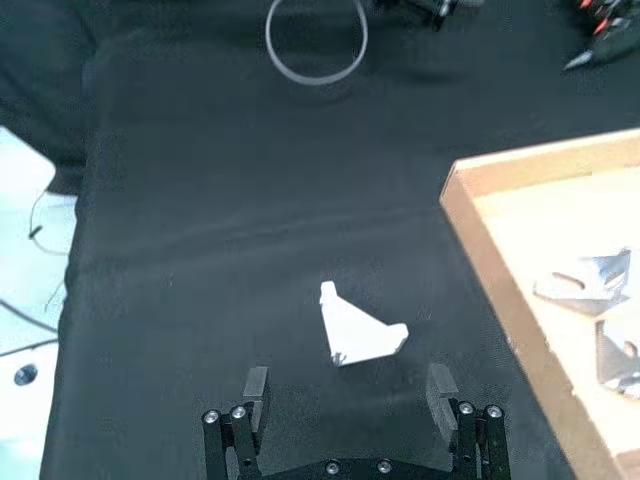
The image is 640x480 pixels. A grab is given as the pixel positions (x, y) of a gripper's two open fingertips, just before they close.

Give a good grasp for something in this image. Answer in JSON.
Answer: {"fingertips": [[302, 305], [387, 374]]}

